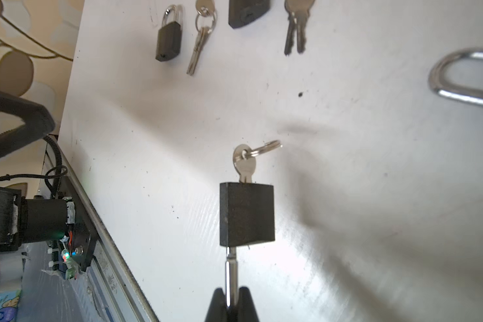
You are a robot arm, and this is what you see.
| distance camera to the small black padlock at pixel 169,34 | 222 mm |
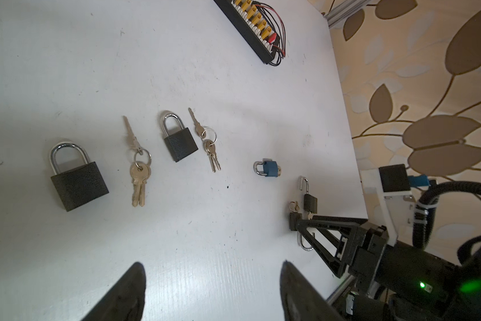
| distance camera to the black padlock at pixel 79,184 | 155 mm |
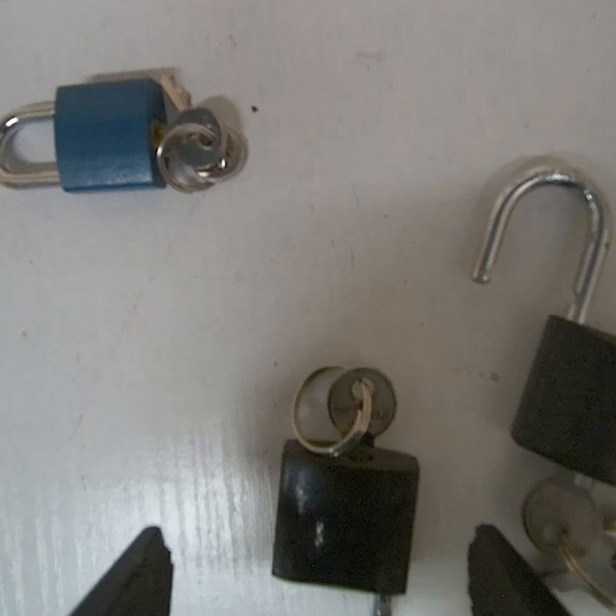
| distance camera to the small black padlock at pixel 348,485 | 109 mm |
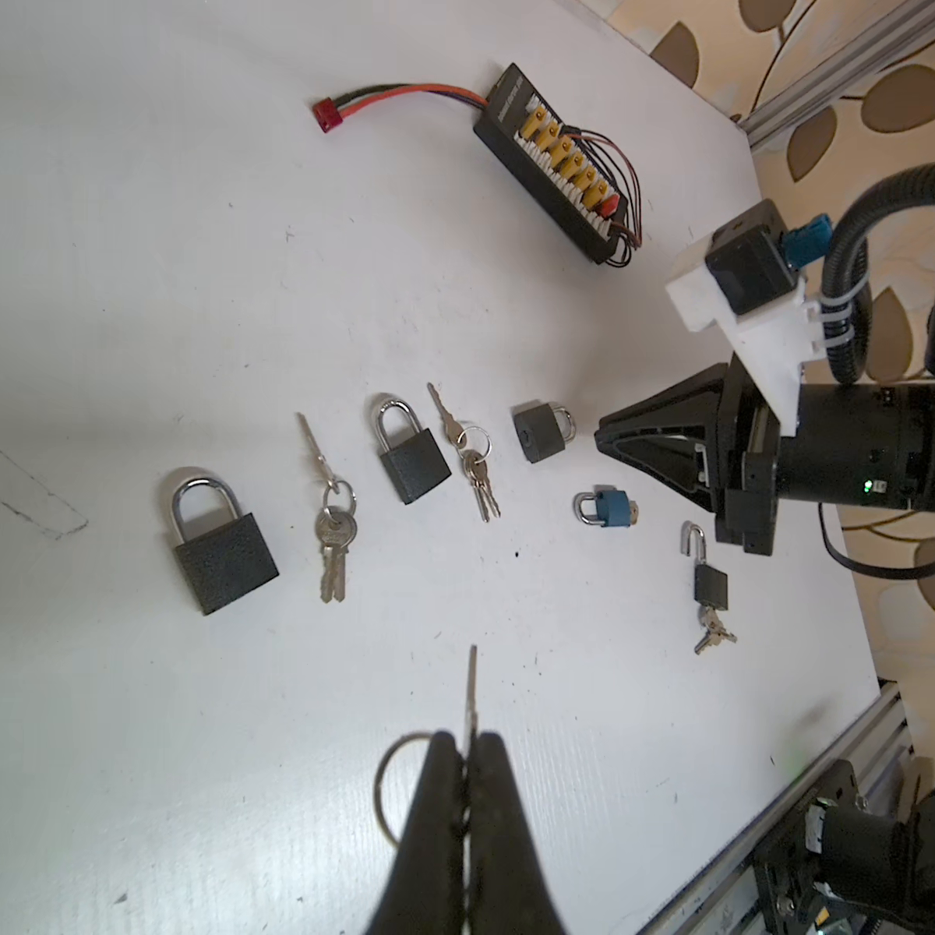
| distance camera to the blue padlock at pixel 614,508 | 369 mm |
